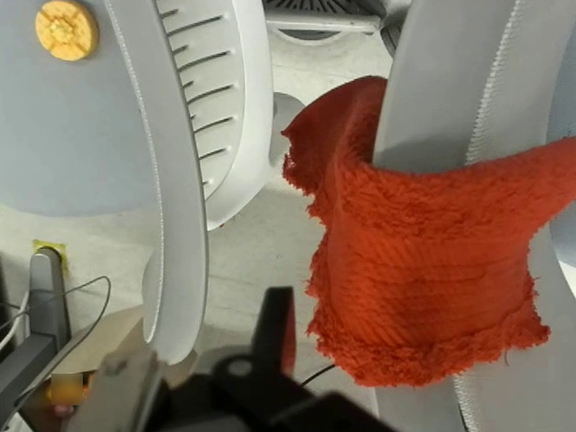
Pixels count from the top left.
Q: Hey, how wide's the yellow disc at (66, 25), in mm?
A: I'd put it at 75 millimetres.
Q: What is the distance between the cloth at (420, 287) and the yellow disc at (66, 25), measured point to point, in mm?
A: Approximately 680 millimetres.
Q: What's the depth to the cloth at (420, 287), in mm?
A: 252 millimetres.
